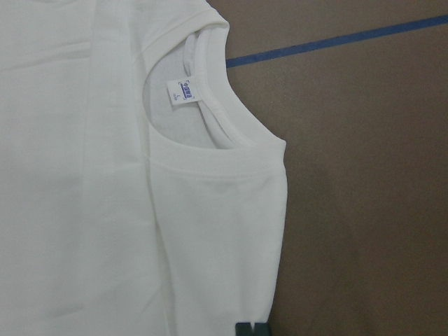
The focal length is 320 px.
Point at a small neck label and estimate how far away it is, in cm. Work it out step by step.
Position in the image: (183, 90)
Endpoints: (169, 94), (196, 88)
Size in the image = √((196 - 169)² + (94 - 88)²) = 28 px
Actual size ≈ 2.4 cm
Distance = focal length × actual size / size in the image = 320 × 2.4 / 28 = 27.4 cm
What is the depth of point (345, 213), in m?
0.23
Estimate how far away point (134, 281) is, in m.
0.21
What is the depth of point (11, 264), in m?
0.22
